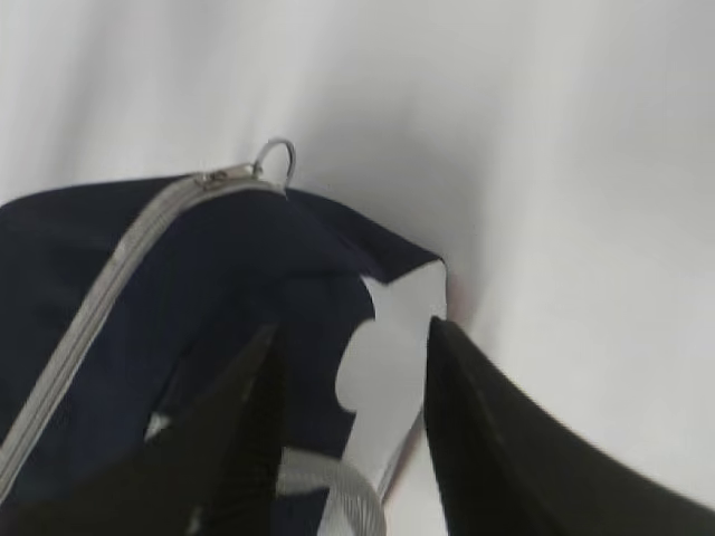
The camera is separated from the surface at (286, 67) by 16 in.
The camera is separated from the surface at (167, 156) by 18 in.
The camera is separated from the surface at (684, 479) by 11 in.
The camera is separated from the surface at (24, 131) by 22 in.
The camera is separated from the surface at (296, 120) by 15 in.
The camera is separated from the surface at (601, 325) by 12 in.
